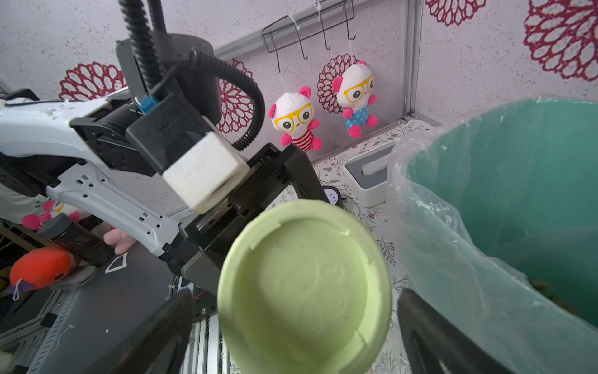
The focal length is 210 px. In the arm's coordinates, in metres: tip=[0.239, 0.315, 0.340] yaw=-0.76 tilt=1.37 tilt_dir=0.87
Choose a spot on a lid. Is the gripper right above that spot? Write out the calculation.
Lid: at (304, 292)
Spot straight below the gripper: (298, 302)
Offset right in the picture: about 0.005 m
Offset up in the picture: about 0.001 m
Picture right, in the arm's axes = (cos(yaw), sin(yaw)) = (cos(-0.76), sin(-0.76)) = (0.725, -0.689)
Picture up, in the arm's axes = (-sin(yaw), cos(yaw)) = (0.689, 0.725)
Move = offset right * picture right + offset up * picture up = 0.005 * (0.725, -0.689) + 0.001 * (0.689, 0.725) = (0.004, -0.003) m
Goal = tip + move = (0.239, 0.315) + (0.004, -0.003) = (0.243, 0.312) m
Distance to move = sqrt(0.004^2 + (-0.003)^2) = 0.005 m
Lined up (within 0.02 m)? 0.005 < 0.02, so yes
